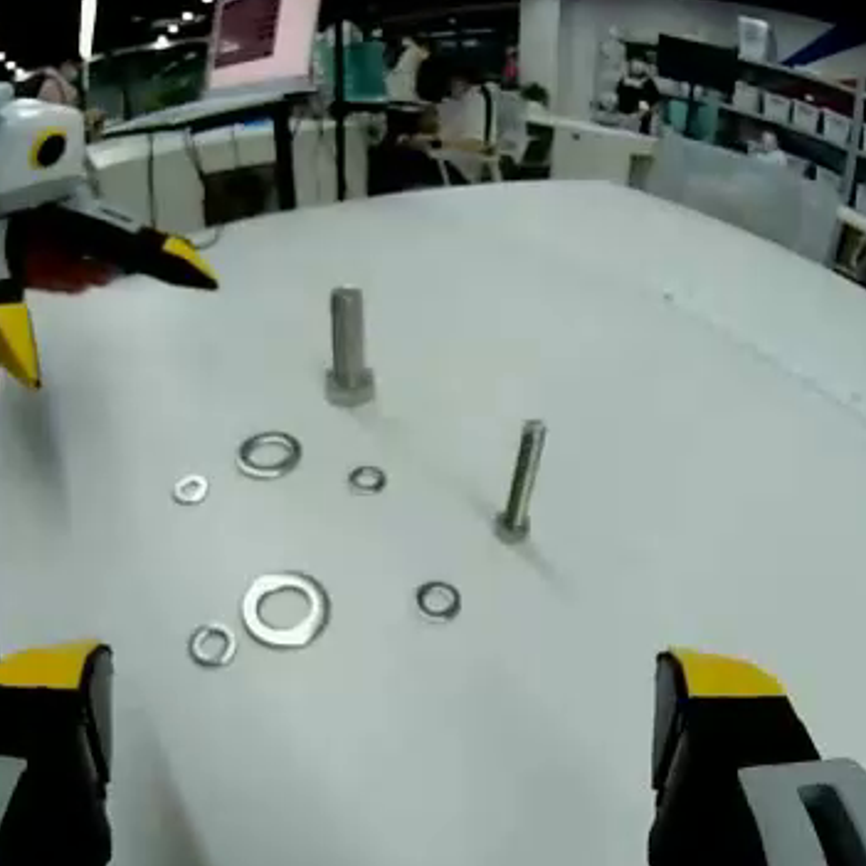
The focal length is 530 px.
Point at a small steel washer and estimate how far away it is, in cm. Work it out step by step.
Location: (275, 440)
Edges: (238, 455), (299, 455)
Span in the image = 299 - 238 = 61 px
True span ≈ 3.3 cm
Distance from the camera = focal length · true span / span in the image = 530 · 3.3 / 61 = 28.7 cm
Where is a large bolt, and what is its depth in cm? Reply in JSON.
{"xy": [351, 381], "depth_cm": 30.2}
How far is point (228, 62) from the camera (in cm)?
70.2
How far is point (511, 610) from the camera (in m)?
0.195
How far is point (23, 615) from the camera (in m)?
0.190
